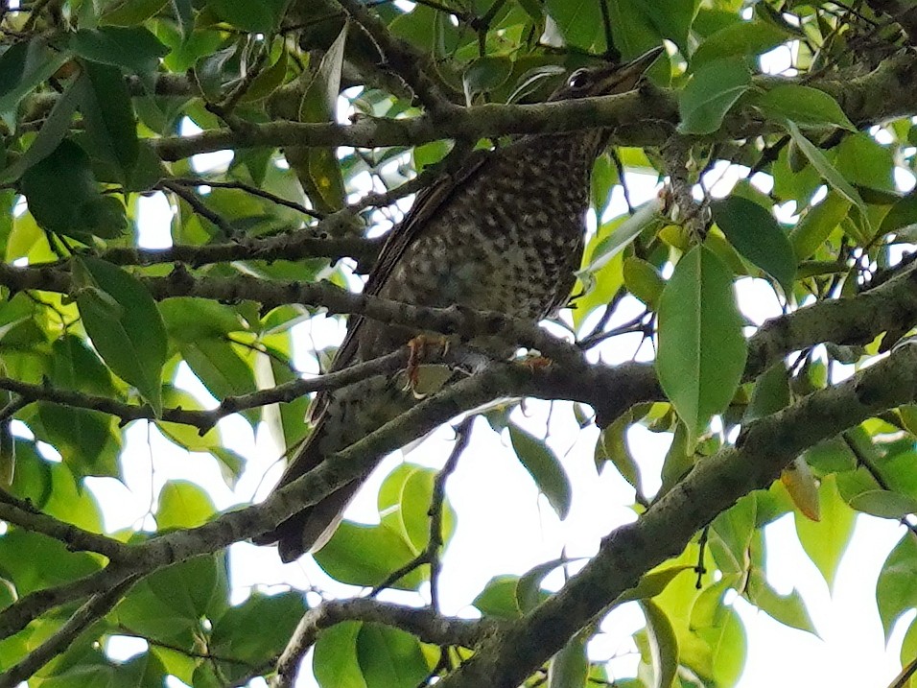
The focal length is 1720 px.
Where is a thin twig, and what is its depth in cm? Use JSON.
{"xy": [434, 523], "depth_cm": 70.4}
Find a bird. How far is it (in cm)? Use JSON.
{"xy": [462, 266], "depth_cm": 82.8}
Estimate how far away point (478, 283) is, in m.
0.827
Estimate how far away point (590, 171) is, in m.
0.821
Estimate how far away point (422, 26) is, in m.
0.691
